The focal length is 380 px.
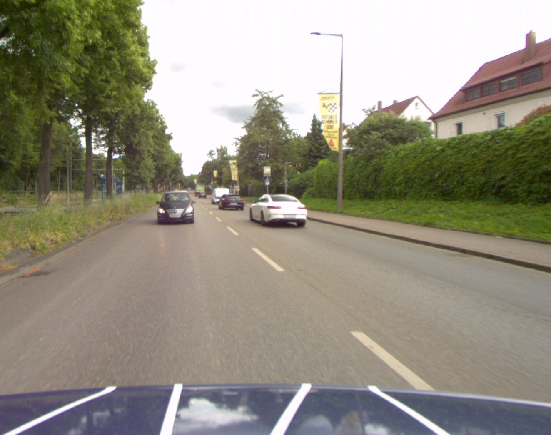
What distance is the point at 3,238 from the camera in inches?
295

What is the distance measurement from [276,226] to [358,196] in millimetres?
12770

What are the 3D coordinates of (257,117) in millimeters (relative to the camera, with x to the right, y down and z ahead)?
(-2681, -12564, 48070)

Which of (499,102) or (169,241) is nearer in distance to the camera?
(169,241)

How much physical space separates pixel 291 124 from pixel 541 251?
40531mm

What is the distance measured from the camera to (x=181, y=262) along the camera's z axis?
28.3ft

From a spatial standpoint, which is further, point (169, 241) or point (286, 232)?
point (286, 232)

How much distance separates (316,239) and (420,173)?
9279mm

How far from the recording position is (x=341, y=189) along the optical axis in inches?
988

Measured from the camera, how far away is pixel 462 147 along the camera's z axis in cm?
1839

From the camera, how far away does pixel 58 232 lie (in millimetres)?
10515

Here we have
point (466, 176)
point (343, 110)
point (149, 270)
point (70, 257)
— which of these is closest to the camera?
point (149, 270)

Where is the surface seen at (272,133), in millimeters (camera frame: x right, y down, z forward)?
(-887, -10604, 48753)

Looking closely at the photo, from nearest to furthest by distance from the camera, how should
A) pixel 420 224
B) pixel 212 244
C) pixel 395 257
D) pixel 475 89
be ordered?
pixel 395 257
pixel 212 244
pixel 420 224
pixel 475 89

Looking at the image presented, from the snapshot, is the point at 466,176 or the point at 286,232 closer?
the point at 286,232

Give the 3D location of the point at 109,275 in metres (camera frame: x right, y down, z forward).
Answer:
(-3.35, 1.20, 7.14)

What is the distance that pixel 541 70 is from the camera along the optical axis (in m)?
29.3

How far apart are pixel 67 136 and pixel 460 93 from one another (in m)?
53.0

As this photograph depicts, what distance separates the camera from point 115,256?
30.4 ft

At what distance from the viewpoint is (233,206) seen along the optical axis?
1163 inches

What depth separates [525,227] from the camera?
1381cm

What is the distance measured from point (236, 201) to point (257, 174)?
21917mm

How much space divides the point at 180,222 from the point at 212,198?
1221 inches
